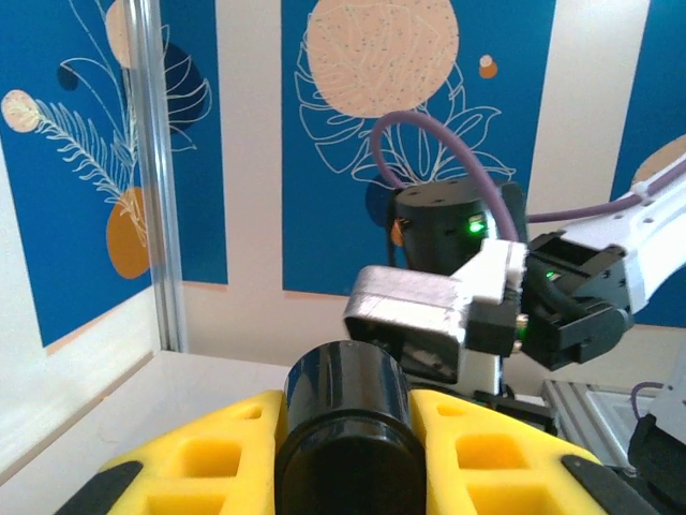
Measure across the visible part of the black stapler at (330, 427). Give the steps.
True size ≈ 2.1 cm
Endpoints: (286, 427), (411, 427)
Size in pixels = 411 - 286 = 125 px
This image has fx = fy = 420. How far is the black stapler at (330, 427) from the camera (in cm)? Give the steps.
Depth = focal length × true size / size in pixels = 420 × 2.1 / 125 = 7.1 cm
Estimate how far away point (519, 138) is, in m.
0.664
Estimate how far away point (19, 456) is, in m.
0.550
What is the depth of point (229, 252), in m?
0.810
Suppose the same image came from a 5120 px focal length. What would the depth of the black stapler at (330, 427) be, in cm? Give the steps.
Depth = focal length × true size / size in pixels = 5120 × 2.1 / 125 = 86.0 cm
